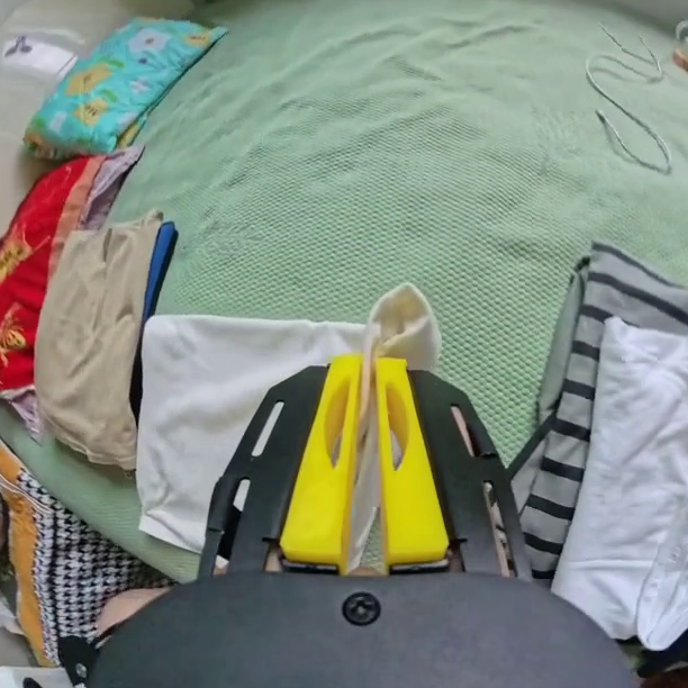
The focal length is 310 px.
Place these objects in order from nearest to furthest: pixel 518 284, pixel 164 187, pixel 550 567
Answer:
pixel 550 567
pixel 518 284
pixel 164 187

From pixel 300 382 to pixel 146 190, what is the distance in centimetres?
59.2

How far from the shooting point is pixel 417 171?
1.086ft

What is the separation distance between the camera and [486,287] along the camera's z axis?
0.284 metres

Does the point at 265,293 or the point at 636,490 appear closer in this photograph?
the point at 636,490

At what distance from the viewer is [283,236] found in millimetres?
355

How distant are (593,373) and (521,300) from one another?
99mm

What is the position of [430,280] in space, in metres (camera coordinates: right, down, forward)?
(0.084, -0.064, 0.300)

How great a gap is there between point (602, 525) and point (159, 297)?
0.554 meters

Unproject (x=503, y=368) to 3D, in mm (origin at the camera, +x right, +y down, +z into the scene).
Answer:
(147, 21, 267)

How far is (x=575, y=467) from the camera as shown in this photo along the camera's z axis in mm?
198

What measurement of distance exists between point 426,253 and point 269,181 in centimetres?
23.2

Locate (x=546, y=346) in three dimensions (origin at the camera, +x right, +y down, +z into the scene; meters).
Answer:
(0.191, 0.000, 0.258)

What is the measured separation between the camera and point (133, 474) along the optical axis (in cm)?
36.0

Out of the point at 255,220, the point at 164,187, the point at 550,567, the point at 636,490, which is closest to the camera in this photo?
the point at 636,490

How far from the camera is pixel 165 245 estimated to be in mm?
391

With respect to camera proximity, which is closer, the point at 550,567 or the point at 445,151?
the point at 550,567

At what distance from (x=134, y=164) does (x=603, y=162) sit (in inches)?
31.83

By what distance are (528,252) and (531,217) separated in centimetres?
4.4

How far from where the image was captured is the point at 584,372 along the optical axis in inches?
8.34

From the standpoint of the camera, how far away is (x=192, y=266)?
384 millimetres

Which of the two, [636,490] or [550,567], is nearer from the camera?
[636,490]

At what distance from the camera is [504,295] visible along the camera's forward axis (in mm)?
278
